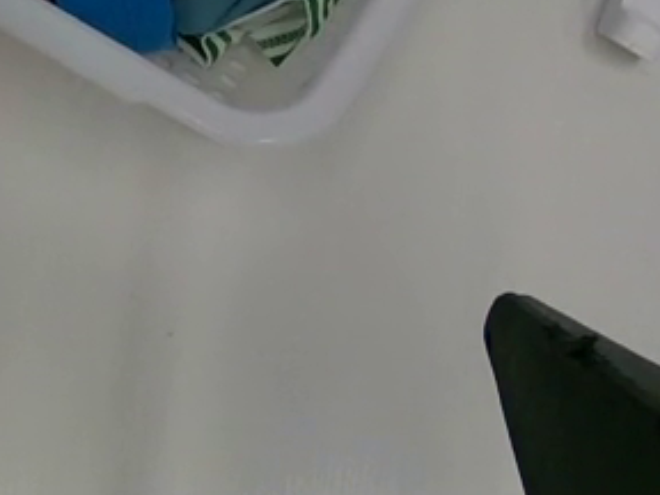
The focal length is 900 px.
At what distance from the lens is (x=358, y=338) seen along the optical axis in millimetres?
401

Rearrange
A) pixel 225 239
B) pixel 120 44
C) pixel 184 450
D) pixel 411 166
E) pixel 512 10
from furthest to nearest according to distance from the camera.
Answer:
pixel 512 10 > pixel 411 166 > pixel 225 239 > pixel 184 450 > pixel 120 44

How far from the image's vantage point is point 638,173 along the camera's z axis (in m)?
0.457

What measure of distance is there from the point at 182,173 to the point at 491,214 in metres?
0.147

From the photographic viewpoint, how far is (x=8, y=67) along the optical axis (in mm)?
398

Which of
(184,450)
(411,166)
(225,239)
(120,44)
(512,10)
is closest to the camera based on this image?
(120,44)

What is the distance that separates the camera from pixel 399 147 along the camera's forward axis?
1.414 ft

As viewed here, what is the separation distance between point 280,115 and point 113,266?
0.396 feet

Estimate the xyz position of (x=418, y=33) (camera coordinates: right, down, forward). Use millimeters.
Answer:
(44, -108, 451)

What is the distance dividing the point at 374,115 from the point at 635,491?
13.44 inches

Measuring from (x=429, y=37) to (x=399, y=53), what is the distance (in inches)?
0.76

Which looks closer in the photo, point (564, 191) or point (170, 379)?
point (170, 379)

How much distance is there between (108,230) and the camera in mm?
388

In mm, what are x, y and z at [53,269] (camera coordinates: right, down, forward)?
(-119, 9, 378)

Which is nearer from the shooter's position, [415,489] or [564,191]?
[415,489]

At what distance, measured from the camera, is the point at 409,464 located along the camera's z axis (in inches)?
15.40

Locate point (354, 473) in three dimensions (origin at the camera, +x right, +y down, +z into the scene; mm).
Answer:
(9, 95, 385)

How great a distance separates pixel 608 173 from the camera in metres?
0.453

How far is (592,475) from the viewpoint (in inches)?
4.58

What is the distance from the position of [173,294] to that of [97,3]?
0.131 metres

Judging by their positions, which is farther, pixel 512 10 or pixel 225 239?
pixel 512 10

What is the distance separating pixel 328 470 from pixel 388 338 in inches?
2.51

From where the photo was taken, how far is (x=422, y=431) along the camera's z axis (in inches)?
15.60
